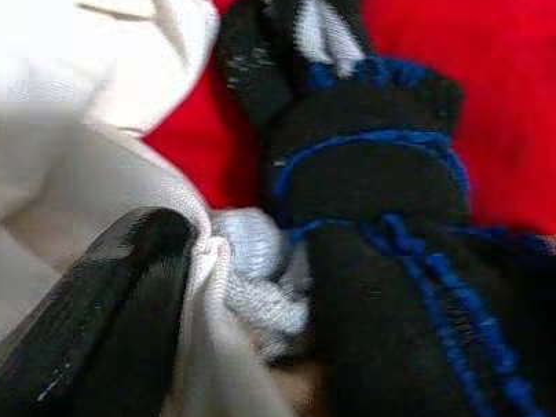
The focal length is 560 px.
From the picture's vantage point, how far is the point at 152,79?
14.9 centimetres

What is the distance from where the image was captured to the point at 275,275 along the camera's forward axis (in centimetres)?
10.2

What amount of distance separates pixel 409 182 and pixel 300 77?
0.045 meters

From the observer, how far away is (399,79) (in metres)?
0.127

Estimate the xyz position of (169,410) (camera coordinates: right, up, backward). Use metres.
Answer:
(-0.016, -0.031, -0.087)

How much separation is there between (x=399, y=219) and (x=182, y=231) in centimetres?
3.8

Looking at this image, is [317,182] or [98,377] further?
[317,182]

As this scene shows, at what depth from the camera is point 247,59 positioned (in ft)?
0.488

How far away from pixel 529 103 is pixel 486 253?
0.068 meters

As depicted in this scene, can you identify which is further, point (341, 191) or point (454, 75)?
point (454, 75)

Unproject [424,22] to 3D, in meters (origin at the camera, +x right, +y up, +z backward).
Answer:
(0.042, 0.054, -0.155)

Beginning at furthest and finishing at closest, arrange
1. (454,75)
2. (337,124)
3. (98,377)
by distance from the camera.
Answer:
(454,75) > (337,124) > (98,377)

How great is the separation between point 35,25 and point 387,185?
0.084 metres

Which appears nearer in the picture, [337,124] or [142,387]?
[142,387]

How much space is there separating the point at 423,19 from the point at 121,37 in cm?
8.4

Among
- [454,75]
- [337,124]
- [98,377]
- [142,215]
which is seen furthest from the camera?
[454,75]

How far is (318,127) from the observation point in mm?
119

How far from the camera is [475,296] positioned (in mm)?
83

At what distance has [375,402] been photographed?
7.7cm

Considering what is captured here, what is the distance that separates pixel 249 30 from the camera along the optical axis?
15.2cm

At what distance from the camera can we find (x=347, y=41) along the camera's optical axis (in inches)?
5.26

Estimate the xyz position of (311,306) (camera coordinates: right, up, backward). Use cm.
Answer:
(0.6, -1.7, -9.4)

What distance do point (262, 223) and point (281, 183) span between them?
10 mm
